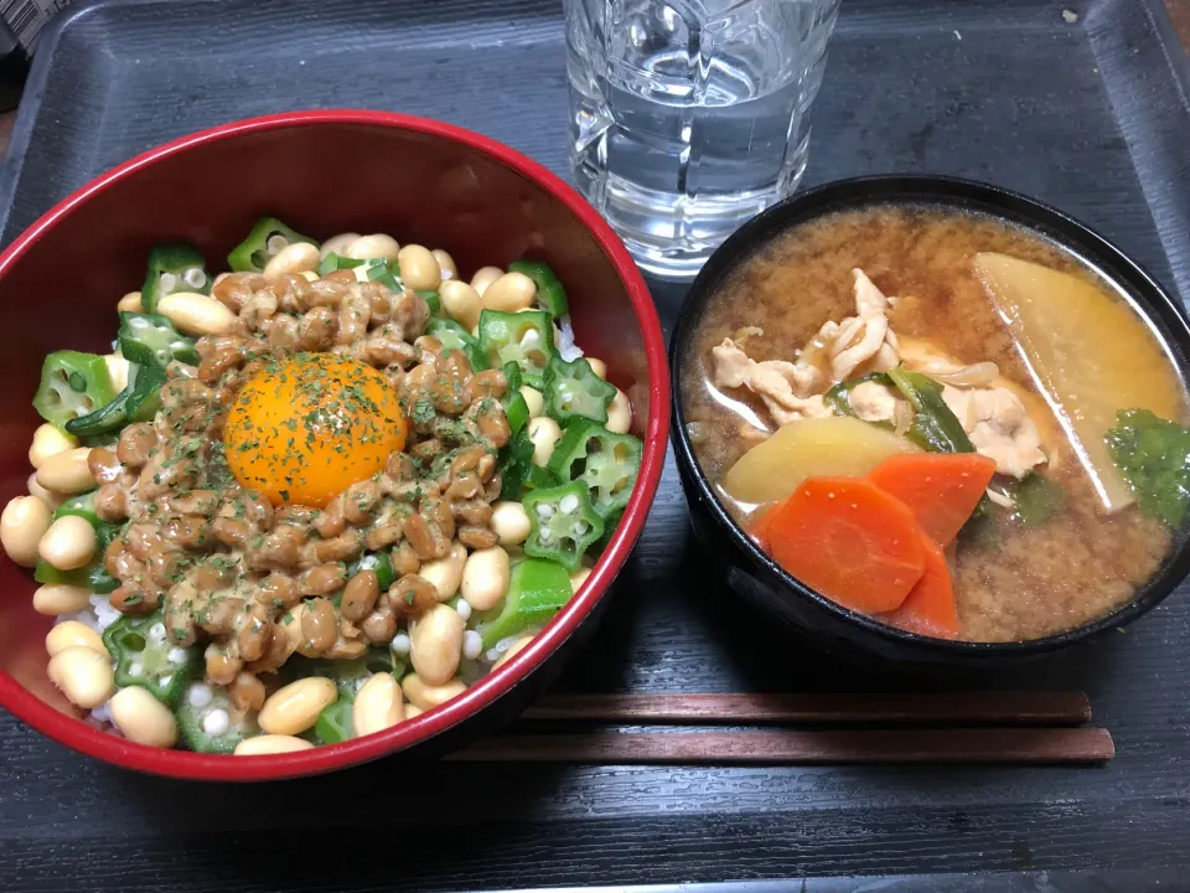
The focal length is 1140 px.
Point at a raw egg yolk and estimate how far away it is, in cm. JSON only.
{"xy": [311, 428], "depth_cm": 25.3}
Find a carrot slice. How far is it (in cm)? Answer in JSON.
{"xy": [848, 542], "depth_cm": 24.5}
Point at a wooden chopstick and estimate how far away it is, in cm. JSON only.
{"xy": [798, 748], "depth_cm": 27.1}
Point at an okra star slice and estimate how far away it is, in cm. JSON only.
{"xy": [598, 464], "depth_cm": 27.3}
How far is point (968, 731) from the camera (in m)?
0.271
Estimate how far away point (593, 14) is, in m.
0.324
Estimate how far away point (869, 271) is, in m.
0.292
